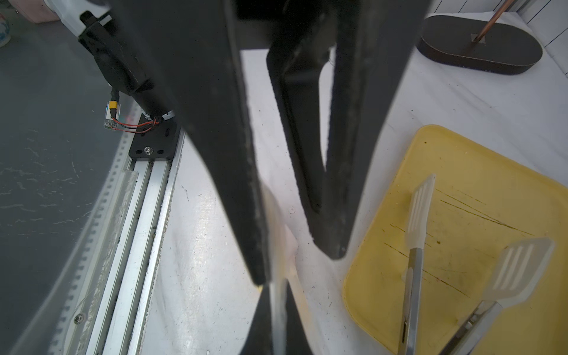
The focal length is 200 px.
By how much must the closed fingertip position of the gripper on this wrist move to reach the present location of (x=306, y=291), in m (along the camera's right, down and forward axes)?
(0.037, 0.080, 0.149)

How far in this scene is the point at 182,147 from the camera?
0.327 m

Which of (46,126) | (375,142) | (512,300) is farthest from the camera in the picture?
(46,126)

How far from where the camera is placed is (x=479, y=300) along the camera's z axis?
0.235 metres

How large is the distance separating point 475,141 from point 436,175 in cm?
10.0

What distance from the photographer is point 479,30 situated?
1.293 ft

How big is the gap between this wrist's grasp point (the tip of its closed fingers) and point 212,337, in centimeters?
19.4

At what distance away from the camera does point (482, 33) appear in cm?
37.3

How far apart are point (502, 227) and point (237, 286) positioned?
35.8 centimetres

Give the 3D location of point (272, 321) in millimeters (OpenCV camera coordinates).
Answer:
(-1, 49, 72)

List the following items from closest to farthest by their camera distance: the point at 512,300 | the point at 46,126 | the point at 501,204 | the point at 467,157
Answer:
the point at 512,300 → the point at 501,204 → the point at 467,157 → the point at 46,126

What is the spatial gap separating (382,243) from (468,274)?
0.342ft

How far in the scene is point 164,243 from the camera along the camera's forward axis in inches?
10.63

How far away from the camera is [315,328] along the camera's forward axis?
230 mm

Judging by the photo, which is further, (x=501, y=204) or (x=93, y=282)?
(x=501, y=204)

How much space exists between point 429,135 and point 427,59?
17.9 centimetres

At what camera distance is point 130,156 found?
1.031ft

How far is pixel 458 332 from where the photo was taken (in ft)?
0.667

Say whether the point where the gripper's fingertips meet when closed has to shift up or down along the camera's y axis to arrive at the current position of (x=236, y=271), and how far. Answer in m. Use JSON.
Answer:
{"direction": "down", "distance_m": 0.062}

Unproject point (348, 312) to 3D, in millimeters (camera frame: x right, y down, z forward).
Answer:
(86, 149, 235)

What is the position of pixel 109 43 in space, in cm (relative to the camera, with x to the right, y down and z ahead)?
(-18.7, -14.1, 22.4)

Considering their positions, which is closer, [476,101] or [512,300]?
[512,300]

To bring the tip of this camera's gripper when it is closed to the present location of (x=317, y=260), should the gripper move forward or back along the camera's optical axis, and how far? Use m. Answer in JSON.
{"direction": "forward", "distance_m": 0.163}

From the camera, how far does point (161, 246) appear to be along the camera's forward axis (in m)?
0.269

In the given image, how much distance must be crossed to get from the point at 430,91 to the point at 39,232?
65.5cm

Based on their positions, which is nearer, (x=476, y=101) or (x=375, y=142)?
(x=375, y=142)

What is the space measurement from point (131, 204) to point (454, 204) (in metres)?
0.463
